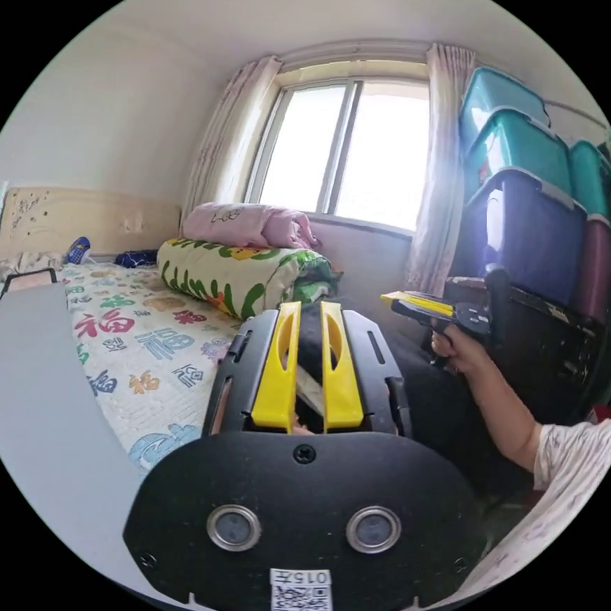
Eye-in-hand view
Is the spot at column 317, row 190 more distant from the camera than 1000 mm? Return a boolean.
true
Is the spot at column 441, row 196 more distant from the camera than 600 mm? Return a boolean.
true
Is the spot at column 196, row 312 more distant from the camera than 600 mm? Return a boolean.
true
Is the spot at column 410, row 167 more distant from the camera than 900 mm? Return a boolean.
true
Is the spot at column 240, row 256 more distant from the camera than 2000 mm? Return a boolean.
false
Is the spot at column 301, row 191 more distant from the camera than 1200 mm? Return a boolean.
true
